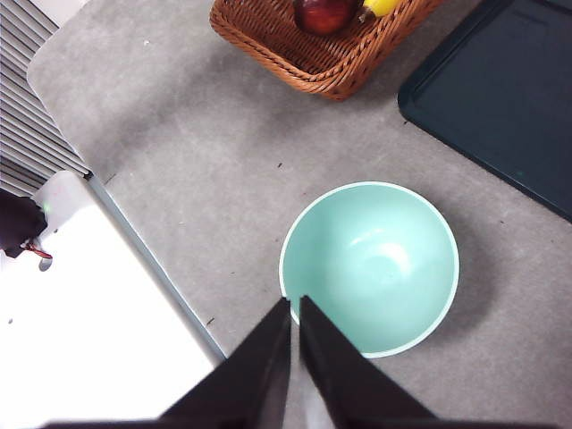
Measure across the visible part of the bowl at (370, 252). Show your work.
Physical span ≈ 11.8 cm
Edge pixels: (292, 225), (450, 304)
Span in pixels = √((450 - 292)² + (304 - 225)²) = 177 px
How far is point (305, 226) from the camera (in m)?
0.302
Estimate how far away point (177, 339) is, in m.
0.359
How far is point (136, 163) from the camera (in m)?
0.461
